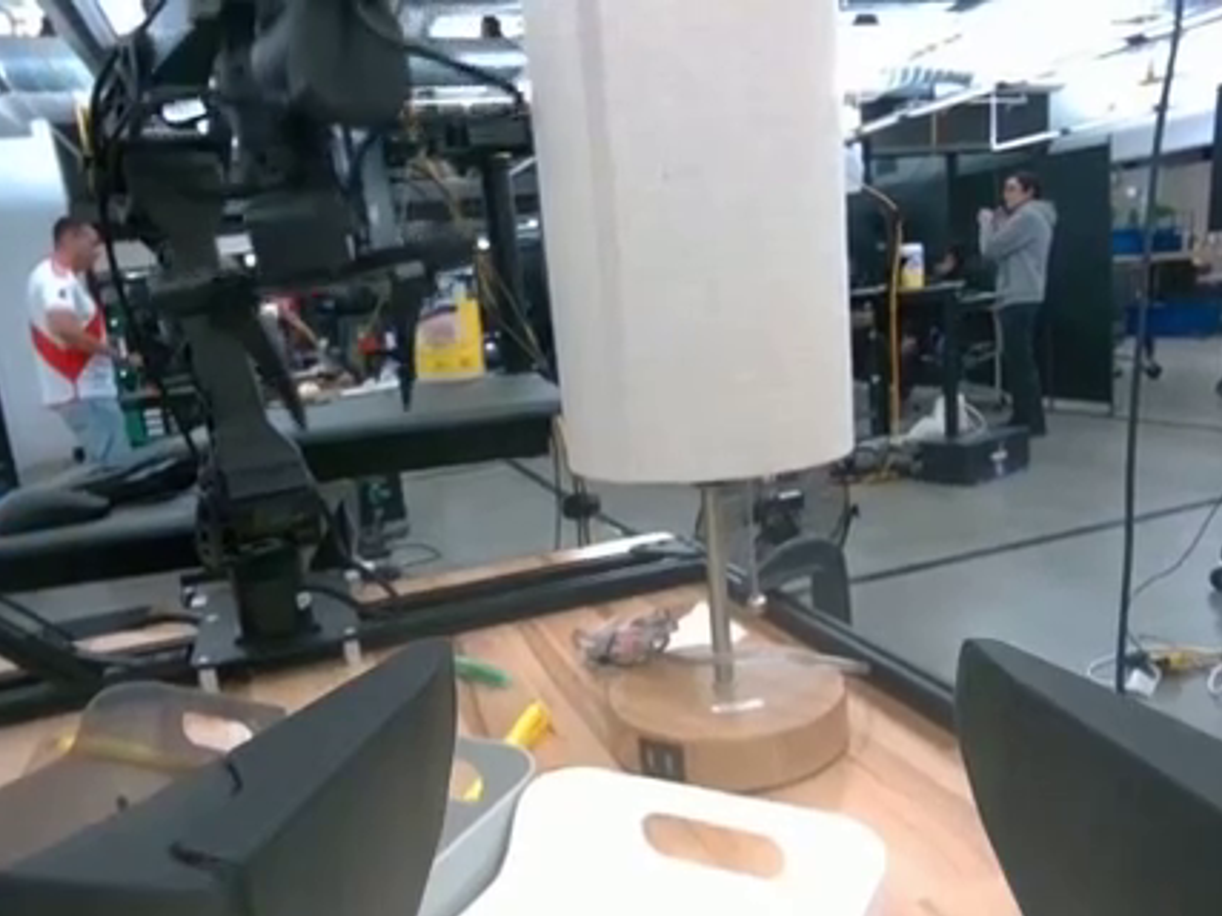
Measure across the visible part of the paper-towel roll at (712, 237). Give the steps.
Physical span ≈ 13.8 cm
Edges: (545, 245), (842, 232)
Span in pixels = √((842 - 545)² + (245 - 232)²) = 297 px
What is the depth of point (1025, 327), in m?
4.756
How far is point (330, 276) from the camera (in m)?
0.522
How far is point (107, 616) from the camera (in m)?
0.866
